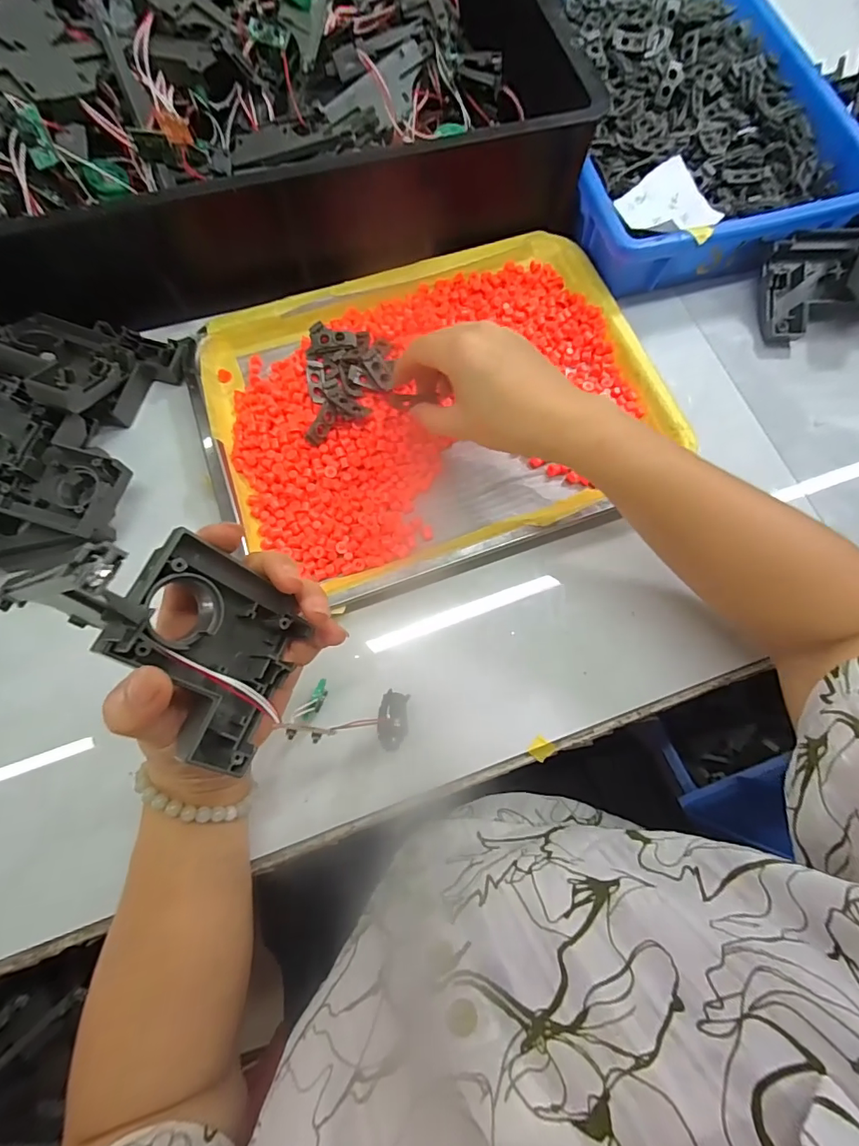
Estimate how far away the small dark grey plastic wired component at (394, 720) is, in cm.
28.2
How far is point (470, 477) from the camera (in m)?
0.352
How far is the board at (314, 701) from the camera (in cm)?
30.0
